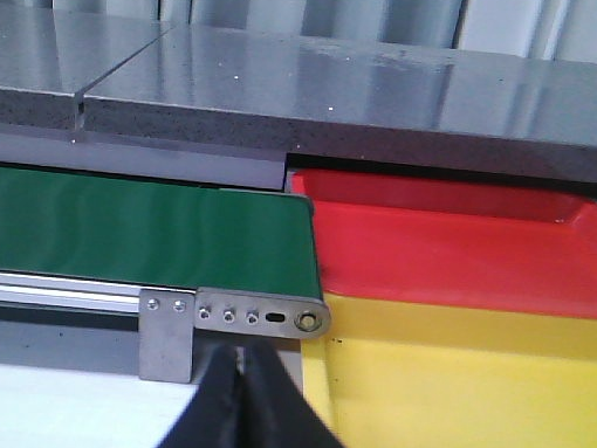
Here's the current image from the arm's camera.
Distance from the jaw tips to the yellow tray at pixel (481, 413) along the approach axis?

20.1 cm

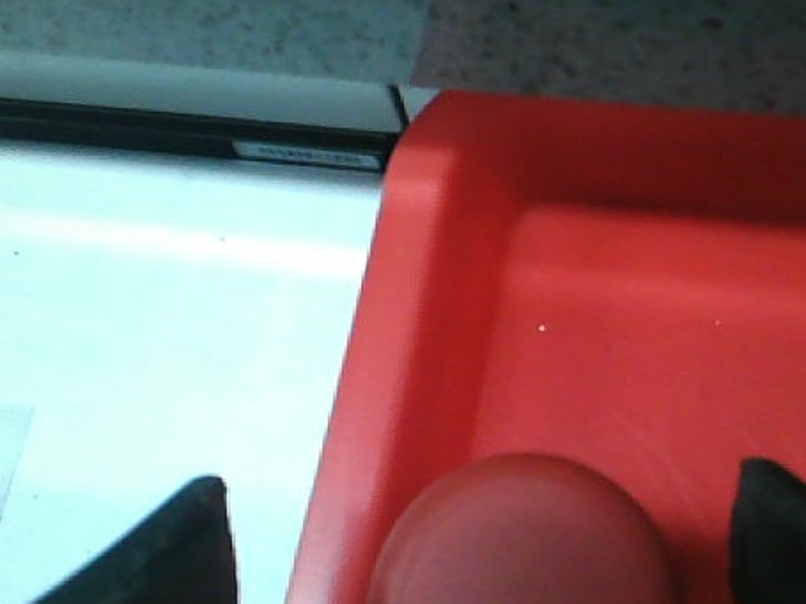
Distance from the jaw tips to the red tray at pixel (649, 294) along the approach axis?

8.6 cm

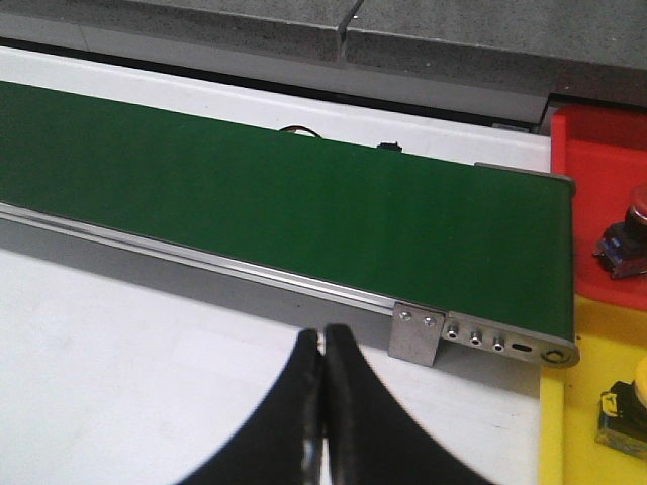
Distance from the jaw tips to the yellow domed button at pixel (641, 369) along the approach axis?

14.3 cm

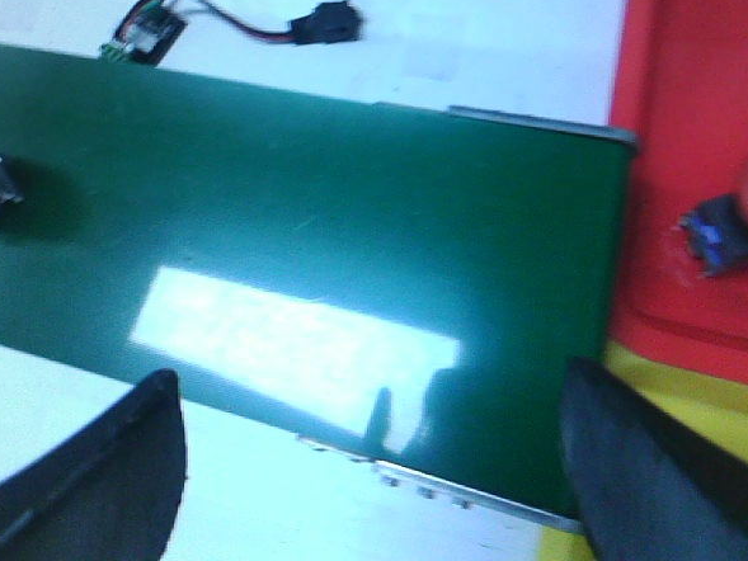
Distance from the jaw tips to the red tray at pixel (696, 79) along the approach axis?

23.7 cm

